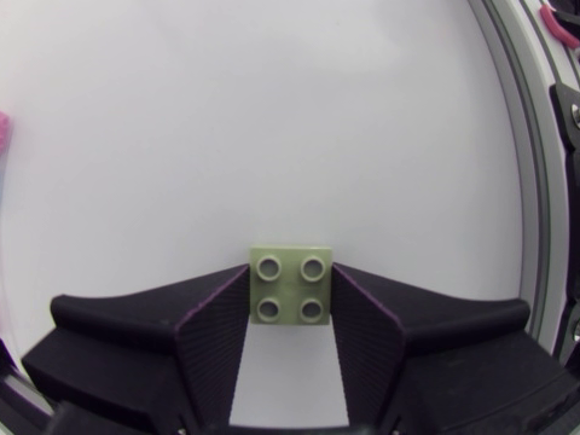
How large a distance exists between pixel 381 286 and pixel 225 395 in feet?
0.188

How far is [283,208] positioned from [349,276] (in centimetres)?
5.0

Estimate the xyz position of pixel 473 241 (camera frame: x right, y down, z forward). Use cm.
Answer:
(9.7, 1.4, 12.3)

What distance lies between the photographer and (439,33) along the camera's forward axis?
0.125 meters

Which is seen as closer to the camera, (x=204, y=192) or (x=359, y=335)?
(x=359, y=335)

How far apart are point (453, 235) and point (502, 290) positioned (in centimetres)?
5.5

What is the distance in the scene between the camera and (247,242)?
12.1cm

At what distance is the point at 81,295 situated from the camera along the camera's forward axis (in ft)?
0.394

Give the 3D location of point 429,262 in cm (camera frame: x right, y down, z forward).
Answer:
(6.9, 2.3, 12.2)

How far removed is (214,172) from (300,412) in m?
0.132

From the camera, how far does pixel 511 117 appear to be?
0.122 m

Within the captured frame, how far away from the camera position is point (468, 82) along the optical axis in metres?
0.125

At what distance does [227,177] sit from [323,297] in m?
0.067

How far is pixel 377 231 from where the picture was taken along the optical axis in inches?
4.81

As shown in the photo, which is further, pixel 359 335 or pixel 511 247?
pixel 511 247

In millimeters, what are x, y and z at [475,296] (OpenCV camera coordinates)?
(102, 46, 123)

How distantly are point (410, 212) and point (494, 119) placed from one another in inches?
3.43

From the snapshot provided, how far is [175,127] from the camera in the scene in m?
0.122

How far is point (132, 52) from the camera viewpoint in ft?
0.402

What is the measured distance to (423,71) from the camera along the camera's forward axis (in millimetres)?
124

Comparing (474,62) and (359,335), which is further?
(474,62)
